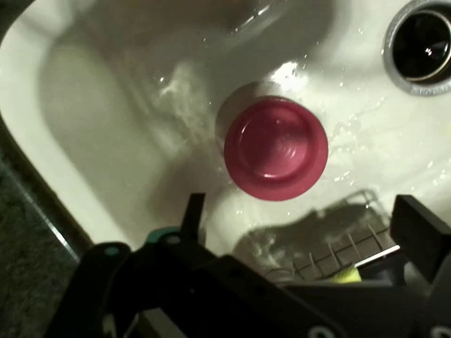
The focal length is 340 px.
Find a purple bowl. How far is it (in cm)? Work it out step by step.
Pixel: (276, 147)
Edges: (232, 124), (320, 177)
Size in the image = √((320 − 232)² + (177 − 124)²) = 103 px
True size ≈ 12.3 cm
Depth = focal length × true size ÷ size in the image = 340 × 12.3 ÷ 103 = 40.6 cm
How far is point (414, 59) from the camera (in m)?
0.41
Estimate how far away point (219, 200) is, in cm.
46.3
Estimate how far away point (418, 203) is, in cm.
14.5
